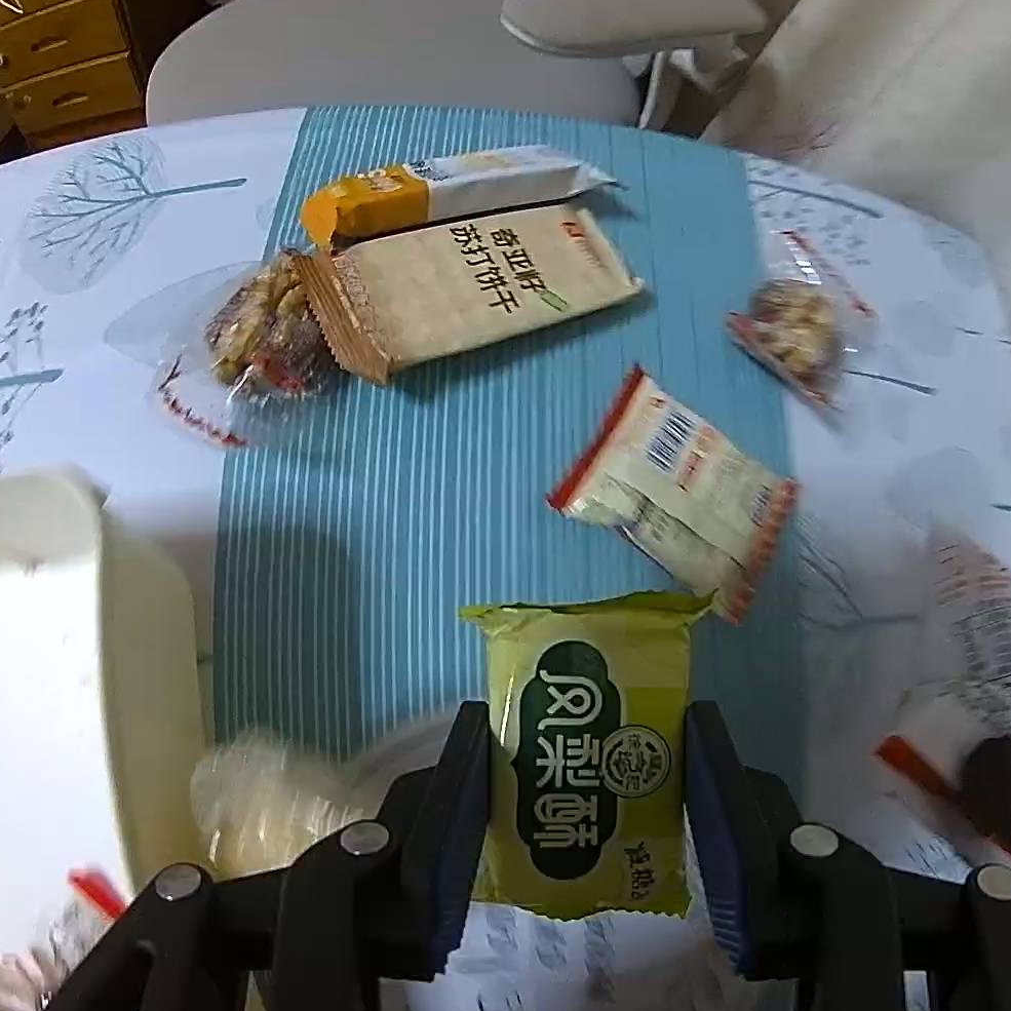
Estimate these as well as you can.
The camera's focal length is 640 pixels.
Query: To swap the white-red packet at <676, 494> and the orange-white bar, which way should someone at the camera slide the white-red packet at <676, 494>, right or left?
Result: left
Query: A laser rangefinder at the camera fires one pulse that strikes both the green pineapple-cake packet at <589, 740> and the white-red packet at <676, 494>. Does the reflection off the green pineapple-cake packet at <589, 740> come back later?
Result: no
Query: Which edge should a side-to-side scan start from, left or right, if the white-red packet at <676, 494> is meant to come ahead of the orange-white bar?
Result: right
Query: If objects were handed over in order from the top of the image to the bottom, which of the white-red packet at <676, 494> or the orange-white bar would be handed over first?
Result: the orange-white bar
